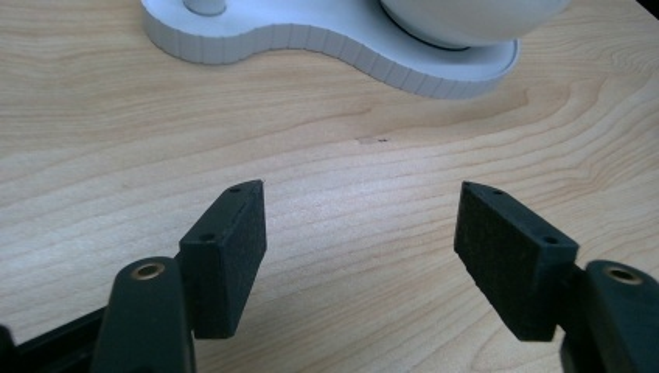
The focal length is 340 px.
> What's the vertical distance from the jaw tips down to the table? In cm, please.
I'd estimate 3.2 cm.
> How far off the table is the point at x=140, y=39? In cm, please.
Its height is 0.0 cm.
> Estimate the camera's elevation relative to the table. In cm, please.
The camera is at 12.6 cm.
